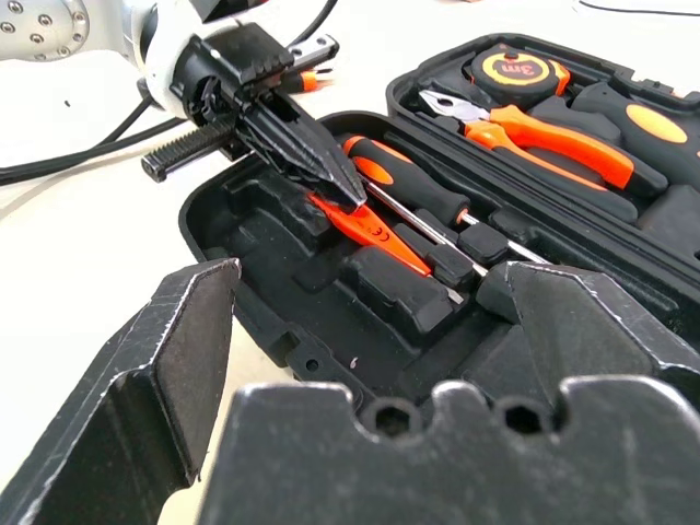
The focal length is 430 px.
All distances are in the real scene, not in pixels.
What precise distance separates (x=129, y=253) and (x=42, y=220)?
7.6 centimetres

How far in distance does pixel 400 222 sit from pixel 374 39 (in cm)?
22.0

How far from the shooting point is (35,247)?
258mm

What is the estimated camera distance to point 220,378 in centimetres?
8.4

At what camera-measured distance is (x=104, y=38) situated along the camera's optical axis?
219 mm

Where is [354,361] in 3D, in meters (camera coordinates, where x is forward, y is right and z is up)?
(0.187, 0.005, -0.044)

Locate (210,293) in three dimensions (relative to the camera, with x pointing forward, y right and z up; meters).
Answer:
(0.082, -0.025, -0.006)

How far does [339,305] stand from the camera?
0.208 m

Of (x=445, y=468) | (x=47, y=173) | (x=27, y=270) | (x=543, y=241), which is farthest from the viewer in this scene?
(x=47, y=173)

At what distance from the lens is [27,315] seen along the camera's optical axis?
0.227 meters

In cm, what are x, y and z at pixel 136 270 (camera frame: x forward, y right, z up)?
(24.0, -11.6, -0.6)

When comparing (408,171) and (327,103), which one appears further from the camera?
(327,103)

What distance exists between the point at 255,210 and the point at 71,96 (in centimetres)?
24.7

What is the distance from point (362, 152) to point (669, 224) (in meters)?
0.159

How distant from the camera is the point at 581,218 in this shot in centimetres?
20.6

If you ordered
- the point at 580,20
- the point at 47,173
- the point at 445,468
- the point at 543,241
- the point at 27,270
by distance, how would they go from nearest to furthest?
the point at 445,468 → the point at 543,241 → the point at 27,270 → the point at 47,173 → the point at 580,20

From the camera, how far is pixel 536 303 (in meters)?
0.089

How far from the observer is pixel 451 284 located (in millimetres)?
192

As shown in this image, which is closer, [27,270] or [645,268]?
[645,268]

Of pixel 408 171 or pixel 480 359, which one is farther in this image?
pixel 408 171

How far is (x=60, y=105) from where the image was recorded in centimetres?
35.9

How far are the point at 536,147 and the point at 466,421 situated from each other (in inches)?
9.54

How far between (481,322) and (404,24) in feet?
0.994
